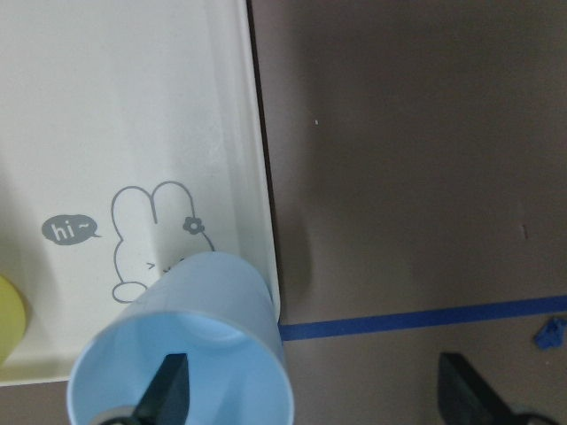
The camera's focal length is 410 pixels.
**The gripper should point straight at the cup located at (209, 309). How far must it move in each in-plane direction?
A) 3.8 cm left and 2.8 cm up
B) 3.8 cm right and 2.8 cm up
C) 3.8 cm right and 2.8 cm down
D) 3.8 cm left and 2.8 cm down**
A

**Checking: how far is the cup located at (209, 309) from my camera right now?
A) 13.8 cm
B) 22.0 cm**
A

